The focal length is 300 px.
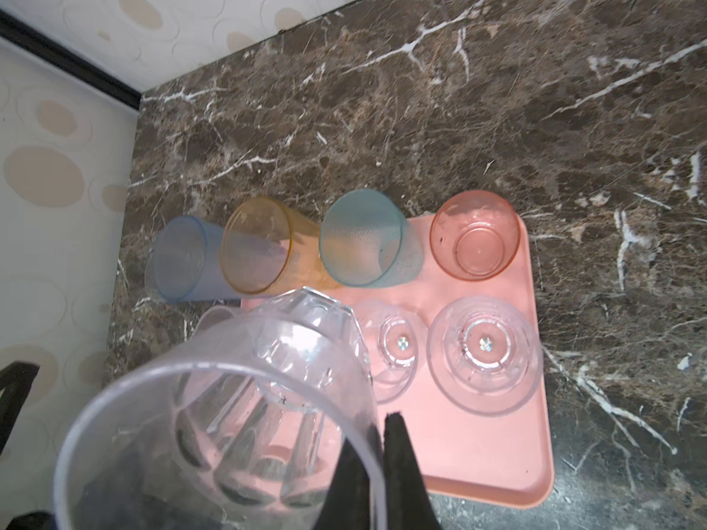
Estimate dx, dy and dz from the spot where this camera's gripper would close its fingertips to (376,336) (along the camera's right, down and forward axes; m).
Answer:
(0.021, 0.030, 0.259)

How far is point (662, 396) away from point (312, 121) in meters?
0.491

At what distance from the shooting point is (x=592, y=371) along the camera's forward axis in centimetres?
25.3

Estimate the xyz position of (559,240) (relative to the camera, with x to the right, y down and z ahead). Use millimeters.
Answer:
(205, -23, 278)

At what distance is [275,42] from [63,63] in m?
0.430

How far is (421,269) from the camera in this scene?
33.7 centimetres

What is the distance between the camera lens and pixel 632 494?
0.231 meters

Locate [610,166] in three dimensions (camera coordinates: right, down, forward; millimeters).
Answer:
(248, -89, 264)

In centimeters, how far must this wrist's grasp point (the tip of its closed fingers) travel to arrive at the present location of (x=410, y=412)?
25.7

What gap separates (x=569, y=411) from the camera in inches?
10.16

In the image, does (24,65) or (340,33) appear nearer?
(340,33)

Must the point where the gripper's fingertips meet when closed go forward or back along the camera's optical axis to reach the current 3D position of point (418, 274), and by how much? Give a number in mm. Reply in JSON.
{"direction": "forward", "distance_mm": 243}

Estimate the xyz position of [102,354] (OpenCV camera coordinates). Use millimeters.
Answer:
(-518, 174, 665)

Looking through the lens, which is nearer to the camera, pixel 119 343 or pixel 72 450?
pixel 72 450

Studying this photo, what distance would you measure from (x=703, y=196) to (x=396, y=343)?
309 millimetres

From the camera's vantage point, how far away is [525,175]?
300mm

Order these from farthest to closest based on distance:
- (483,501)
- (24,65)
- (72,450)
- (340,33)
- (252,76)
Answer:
(24,65) > (252,76) > (340,33) > (483,501) > (72,450)

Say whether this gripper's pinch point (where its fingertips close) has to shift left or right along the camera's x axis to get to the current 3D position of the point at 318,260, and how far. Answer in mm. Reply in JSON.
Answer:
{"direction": "left", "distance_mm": 40}

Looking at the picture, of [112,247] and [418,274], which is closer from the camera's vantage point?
[418,274]

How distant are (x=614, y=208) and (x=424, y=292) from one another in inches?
7.75

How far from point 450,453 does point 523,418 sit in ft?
0.268

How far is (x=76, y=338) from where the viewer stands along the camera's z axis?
2.069ft

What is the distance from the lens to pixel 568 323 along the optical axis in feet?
0.874

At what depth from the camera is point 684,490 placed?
0.216 metres

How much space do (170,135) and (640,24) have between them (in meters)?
0.722

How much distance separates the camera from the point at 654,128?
0.826ft

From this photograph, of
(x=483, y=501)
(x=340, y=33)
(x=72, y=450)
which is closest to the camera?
(x=72, y=450)
